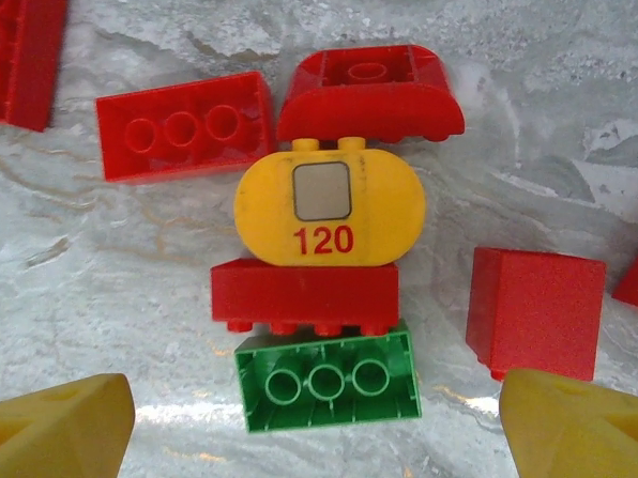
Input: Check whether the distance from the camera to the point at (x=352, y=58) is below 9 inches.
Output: yes
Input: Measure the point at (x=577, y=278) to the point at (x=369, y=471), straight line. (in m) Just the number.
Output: 0.110
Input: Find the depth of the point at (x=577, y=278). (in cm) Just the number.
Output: 13.2
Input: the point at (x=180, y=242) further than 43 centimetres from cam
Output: no
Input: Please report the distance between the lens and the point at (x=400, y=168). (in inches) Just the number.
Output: 5.3
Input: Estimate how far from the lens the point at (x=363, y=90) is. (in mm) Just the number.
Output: 130
